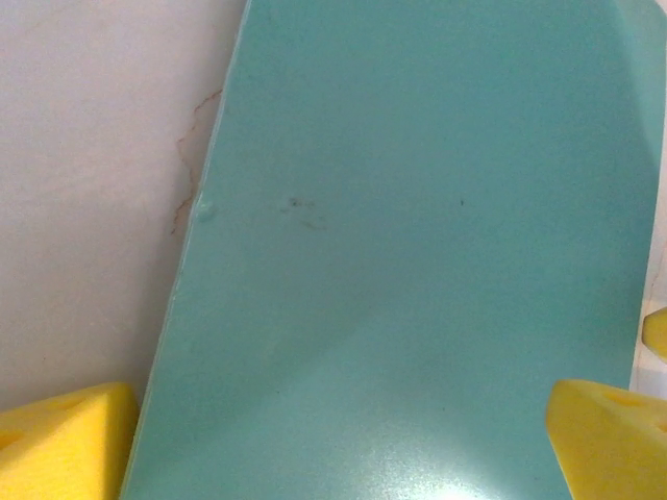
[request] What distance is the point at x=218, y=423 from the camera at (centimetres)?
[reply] Looking through the camera, the point at x=218, y=423 is about 9.8 cm away.
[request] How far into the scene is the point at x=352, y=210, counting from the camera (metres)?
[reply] The point at x=352, y=210 lies at roughly 0.119 m from the camera.
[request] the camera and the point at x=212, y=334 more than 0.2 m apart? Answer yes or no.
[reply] no
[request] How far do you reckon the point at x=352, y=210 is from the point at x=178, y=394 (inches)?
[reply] The actual distance between the point at x=352, y=210 and the point at x=178, y=394 is close to 2.6 in.
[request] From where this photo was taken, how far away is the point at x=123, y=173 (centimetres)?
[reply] The camera sees the point at x=123, y=173 at a depth of 9.4 cm.
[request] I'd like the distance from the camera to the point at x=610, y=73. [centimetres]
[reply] Seen from the camera, the point at x=610, y=73 lies at a depth of 19.5 cm.
